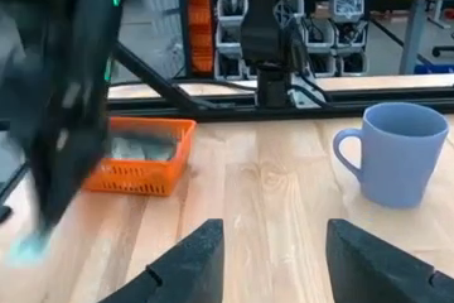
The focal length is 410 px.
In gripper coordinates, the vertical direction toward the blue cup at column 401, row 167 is down.
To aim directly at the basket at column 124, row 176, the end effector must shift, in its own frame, down.
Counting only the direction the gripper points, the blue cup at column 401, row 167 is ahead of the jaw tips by 307 millimetres.
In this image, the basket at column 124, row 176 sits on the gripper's left.
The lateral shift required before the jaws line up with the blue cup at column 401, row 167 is 166 millimetres right.
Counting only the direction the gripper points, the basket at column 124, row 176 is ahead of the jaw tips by 360 millimetres.
